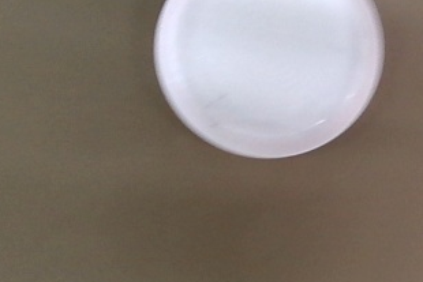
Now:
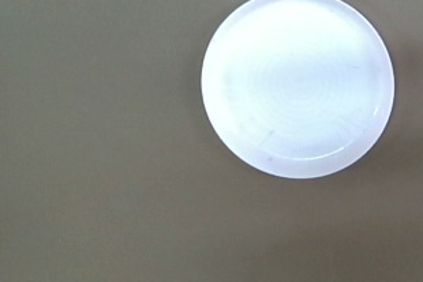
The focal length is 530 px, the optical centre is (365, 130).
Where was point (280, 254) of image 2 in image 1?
[194, 229]
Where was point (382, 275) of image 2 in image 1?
[299, 271]
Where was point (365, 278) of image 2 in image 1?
[280, 271]
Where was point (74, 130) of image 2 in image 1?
out of view
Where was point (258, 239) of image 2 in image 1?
[173, 209]
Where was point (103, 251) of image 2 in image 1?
out of view
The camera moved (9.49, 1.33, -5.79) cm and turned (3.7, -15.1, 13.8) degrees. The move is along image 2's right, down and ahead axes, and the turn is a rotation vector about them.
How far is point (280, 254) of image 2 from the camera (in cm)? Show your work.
In image 1: (194, 229)
Lens distortion: small
With the camera's turn undone = (194, 229) rotated by (-3.7, 15.1, -13.8) degrees = (368, 281)
Parallax in x = 368 - 280 = 88 px
Pixels from centre = 368 - 365 = 3 px
Depth = (focal length · move right - pixels from centre · move ahead) / parallax = (530 · 9.49 - 3 · (-5.79)) / 88 = (5029.7 - (-17.37)) / 88 = 5047.07 / 88 = 57.4 cm
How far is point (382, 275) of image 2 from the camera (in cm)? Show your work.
In image 1: (299, 271)
Lens distortion: small
With the camera's turn undone = (299, 271) rotated by (-3.7, 15.1, -13.8) degrees = (479, 305)
Parallax in x = 479 - 382 = 97 px
Pixels from centre = 479 - 365 = 114 px
Depth = (focal length · move right - pixels from centre · move ahead) / parallax = (530 · 9.49 - 114 · (-5.79)) / 97 = (5029.7 - (-660.06)) / 97 = 5689.76 / 97 = 58.7 cm
